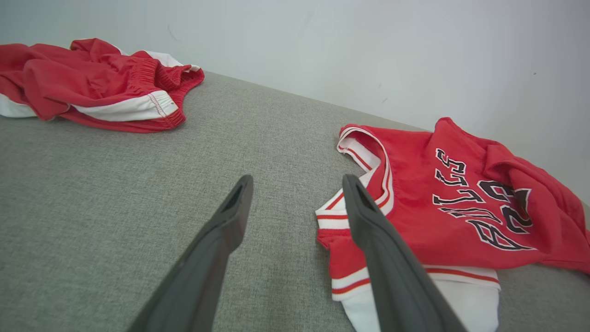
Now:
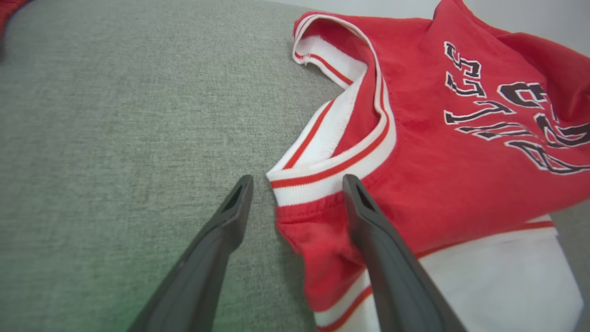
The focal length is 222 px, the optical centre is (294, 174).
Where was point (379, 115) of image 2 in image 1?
[383, 191]
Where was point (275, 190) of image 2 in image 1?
[319, 220]
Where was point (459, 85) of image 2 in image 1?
[447, 177]
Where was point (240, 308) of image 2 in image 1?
[294, 272]
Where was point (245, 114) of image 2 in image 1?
[306, 177]
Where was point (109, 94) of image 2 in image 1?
[239, 155]
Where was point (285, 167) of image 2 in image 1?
[326, 208]
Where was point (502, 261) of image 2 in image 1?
[450, 290]
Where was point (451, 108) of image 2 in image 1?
[438, 193]
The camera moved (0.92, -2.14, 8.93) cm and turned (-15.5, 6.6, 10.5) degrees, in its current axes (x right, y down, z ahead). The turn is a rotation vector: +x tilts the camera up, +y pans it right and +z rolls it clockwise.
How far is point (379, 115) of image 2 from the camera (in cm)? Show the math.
Same point in image 1: (383, 191)
Lens distortion: small
Without the rotation = (383, 191) rotated by (15.5, -6.6, -10.5) degrees = (352, 117)
Disparity in x = 352 - 379 = -27 px
Pixels from centre = 352 - 294 = 58 px
Depth = (focal length · move right - pixels from centre · move ahead) / disparity = (222 · 0.92 - 58 · 8.93) / (-27) = (204.24 - 517.94) / (-27) = -313.7 / (-27) = 11.6 cm
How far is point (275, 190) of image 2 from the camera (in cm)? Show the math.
Same point in image 1: (319, 220)
Lens distortion: small
Without the rotation = (319, 220) rotated by (15.5, -6.6, -10.5) degrees = (295, 157)
Disparity in y = 157 - 190 = -33 px
Pixels from centre = 157 - 174 = -17 px
Depth = (focal length · move down - pixels from centre · move ahead) / disparity = (222 · (-2.14) - (-17) · 8.93) / (-33) = (-475.08 - (-151.81)) / (-33) = -323.27 / (-33) = 9.8 cm
